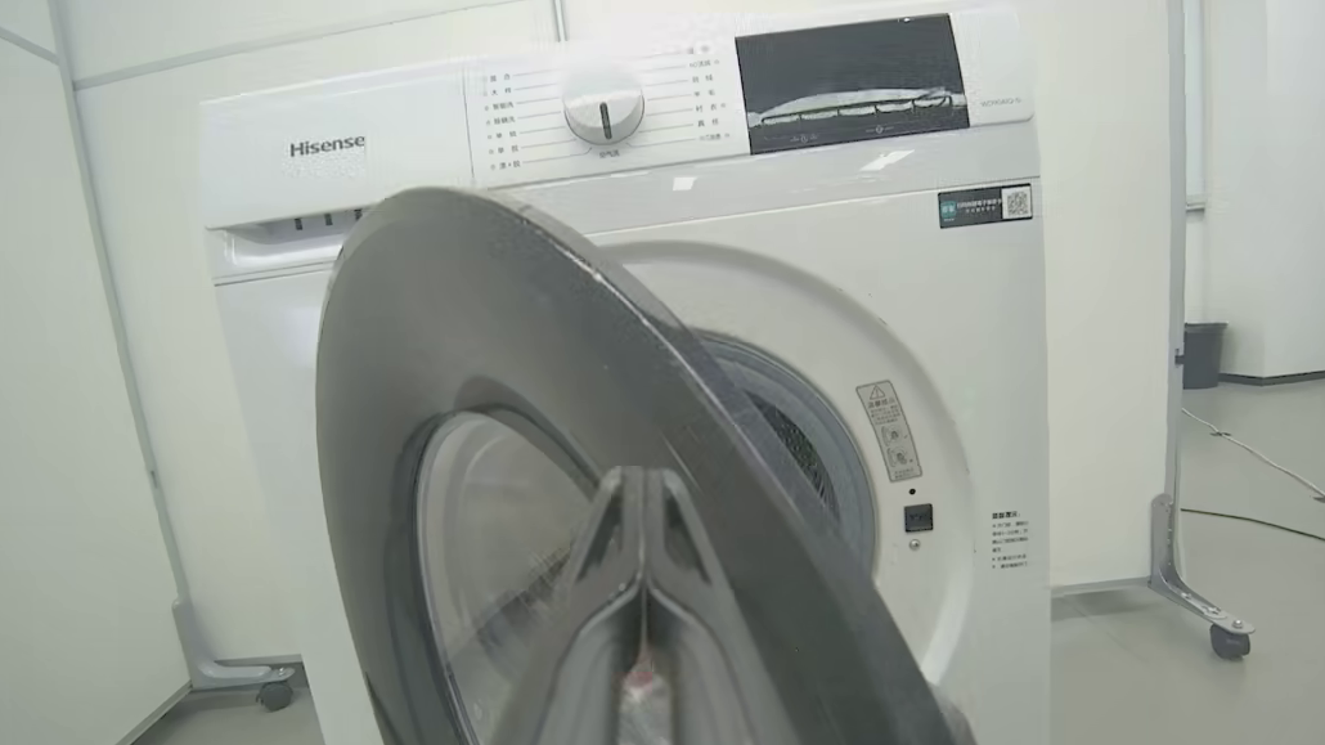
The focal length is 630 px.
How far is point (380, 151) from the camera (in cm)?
43.5
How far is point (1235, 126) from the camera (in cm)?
242.6
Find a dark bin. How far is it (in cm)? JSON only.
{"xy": [1203, 333], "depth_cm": 257.8}
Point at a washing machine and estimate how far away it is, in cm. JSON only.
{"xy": [781, 160], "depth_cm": 42.9}
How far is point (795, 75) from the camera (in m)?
0.422
